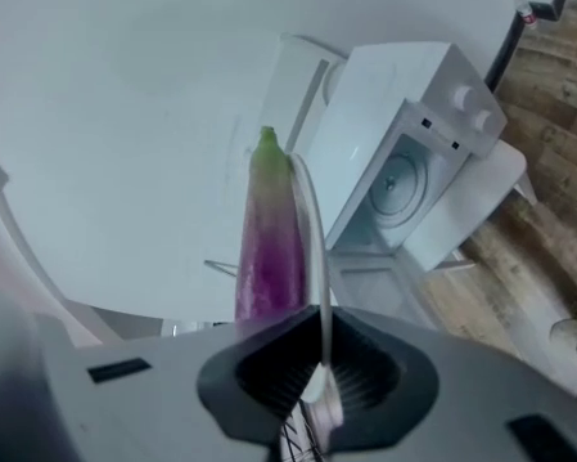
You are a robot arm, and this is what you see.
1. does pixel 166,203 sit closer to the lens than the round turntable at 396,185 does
no
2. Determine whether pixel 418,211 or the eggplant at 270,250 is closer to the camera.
eggplant at 270,250
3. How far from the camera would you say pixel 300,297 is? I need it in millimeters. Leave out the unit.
117
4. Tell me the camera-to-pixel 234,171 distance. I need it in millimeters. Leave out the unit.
597
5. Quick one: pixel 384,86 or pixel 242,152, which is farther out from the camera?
pixel 242,152
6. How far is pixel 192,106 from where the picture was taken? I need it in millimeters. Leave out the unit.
441
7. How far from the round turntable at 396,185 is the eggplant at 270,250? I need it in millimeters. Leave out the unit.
454
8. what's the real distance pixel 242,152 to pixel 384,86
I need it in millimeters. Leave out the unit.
435
